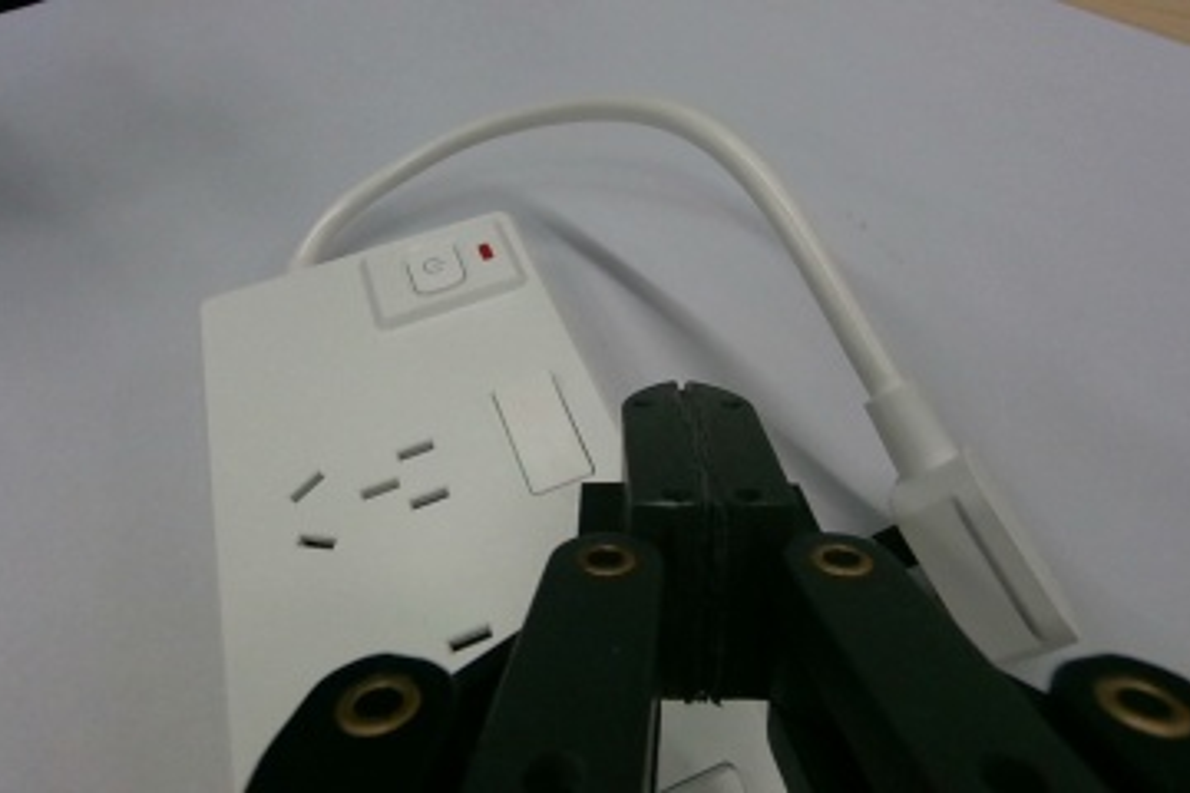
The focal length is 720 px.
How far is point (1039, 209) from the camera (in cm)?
22.5
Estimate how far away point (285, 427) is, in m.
0.157
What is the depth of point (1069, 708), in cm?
5.5
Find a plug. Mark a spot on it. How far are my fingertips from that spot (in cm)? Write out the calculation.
Where the fingertips would meet: pixel (677, 437), depth ≈ 11.2 cm
Plug: pixel (960, 527), depth ≈ 12.2 cm
Forward = object depth − fingertip depth = 12.2 − 11.2 = 1.0 cm
Right of the fingertips ≈ 4.9 cm
Down from the fingertips ≈ 1.6 cm
Distance = √(forward² + right² + down²) = √(1.0² + 4.9² + 1.6²) = 5.3 cm
